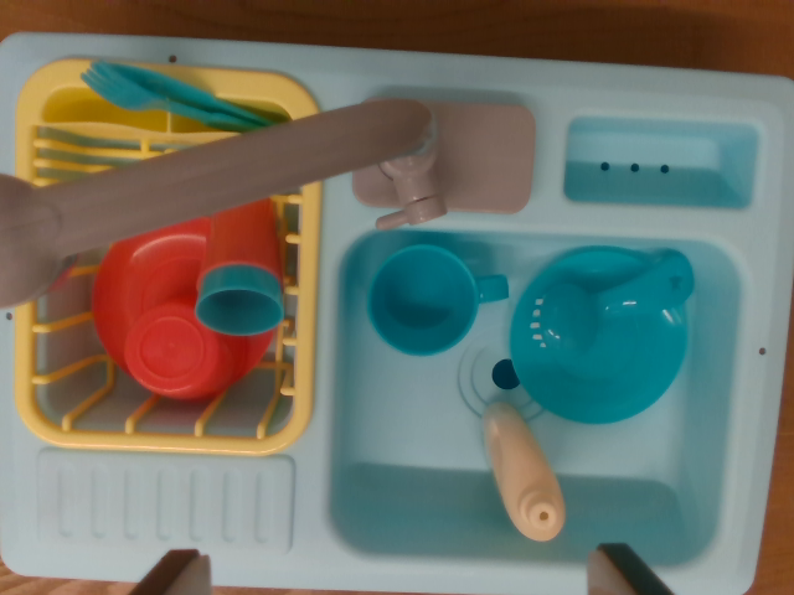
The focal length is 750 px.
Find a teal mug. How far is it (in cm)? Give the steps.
Position in the image: (426, 294)
Opposite edges: (382, 337), (463, 263)
Apparent span = sqrt((463 - 382)^2 + (337 - 263)^2) = 110 px
True span ≈ 5.9 cm
Depth = focal length * true span / apparent span = 750 * 5.9 / 110 = 40.2 cm
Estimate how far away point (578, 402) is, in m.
0.43
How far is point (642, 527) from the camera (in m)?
0.43
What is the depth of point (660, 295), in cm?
41.8
